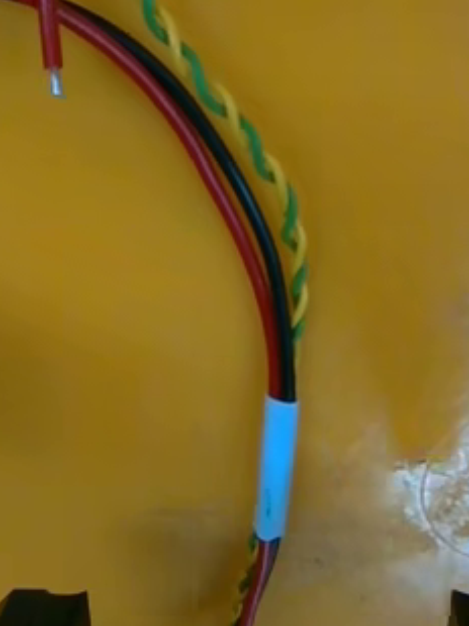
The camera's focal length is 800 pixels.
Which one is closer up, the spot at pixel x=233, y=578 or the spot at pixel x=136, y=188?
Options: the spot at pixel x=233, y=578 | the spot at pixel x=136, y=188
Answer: the spot at pixel x=136, y=188
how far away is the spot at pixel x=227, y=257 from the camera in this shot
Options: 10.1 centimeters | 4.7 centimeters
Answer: 10.1 centimeters
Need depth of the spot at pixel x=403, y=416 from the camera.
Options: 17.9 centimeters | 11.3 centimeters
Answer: 11.3 centimeters
